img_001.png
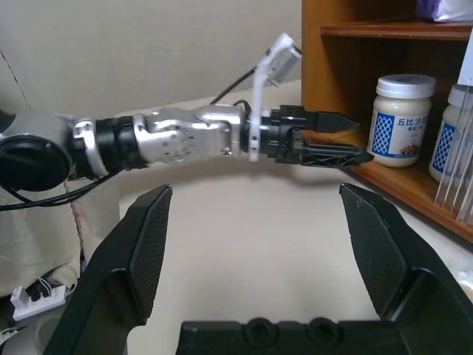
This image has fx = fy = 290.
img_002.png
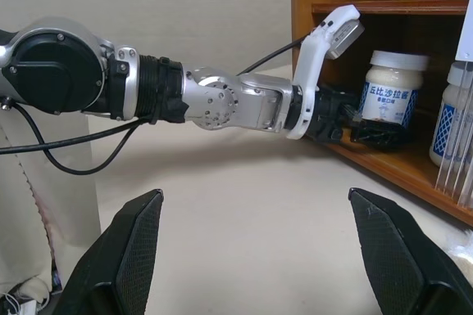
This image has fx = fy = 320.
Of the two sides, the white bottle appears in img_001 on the right.
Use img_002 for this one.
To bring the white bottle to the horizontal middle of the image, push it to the left.
